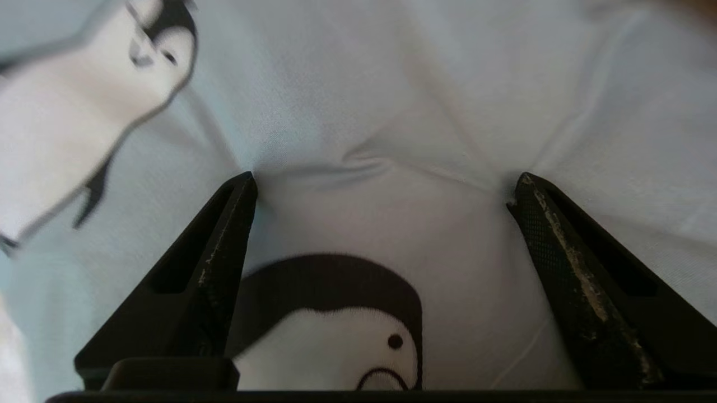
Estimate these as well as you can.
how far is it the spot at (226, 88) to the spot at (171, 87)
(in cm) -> The distance is about 2.6 centimetres.
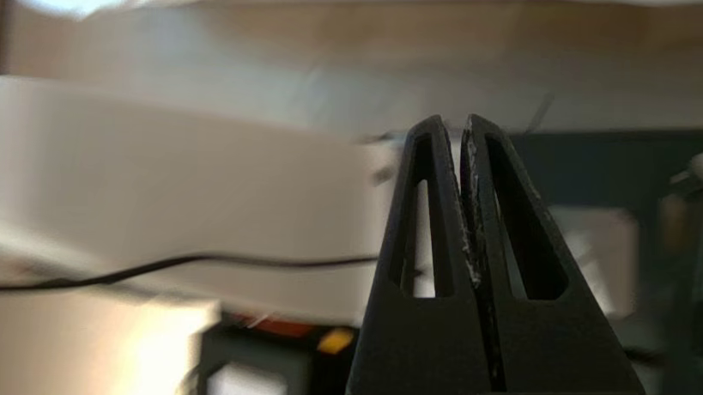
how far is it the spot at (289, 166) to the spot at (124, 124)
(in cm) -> The distance is about 9.2 centimetres.
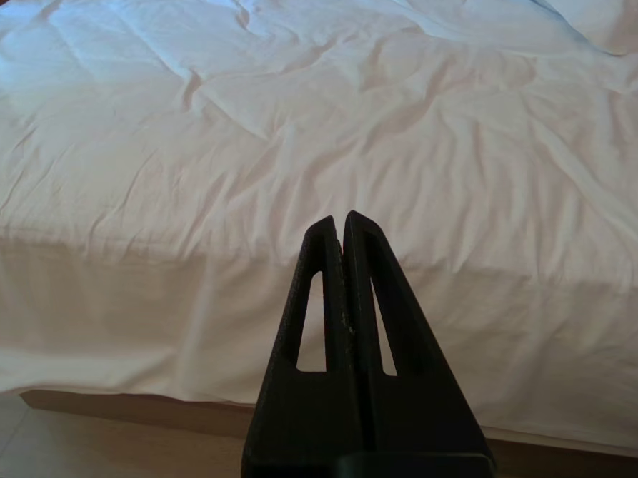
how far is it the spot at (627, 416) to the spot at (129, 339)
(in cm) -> The distance is about 53.7 centimetres.
